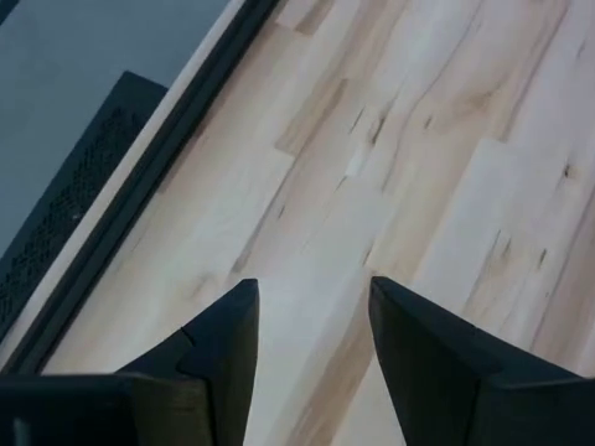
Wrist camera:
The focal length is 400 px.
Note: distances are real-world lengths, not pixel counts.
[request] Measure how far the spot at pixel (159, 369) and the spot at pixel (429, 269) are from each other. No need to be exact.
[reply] about 296 millimeters
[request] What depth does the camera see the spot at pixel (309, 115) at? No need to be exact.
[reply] about 366 millimeters
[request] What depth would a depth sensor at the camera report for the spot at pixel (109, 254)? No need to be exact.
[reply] about 334 millimeters
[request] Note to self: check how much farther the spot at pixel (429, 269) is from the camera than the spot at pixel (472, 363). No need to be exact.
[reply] about 263 millimeters
